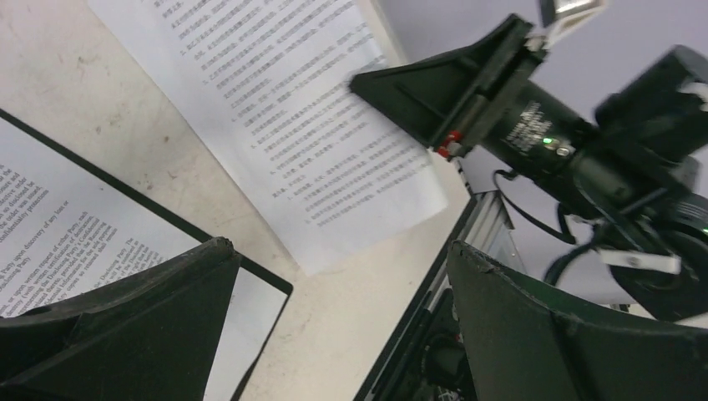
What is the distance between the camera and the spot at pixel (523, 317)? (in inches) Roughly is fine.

3 in

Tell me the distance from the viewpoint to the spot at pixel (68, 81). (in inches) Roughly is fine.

10 in

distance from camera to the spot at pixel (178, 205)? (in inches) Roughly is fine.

11 in

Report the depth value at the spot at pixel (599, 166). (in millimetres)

234 mm

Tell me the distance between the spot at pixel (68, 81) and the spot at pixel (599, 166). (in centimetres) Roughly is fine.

36 cm

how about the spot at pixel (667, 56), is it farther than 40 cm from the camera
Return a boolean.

false

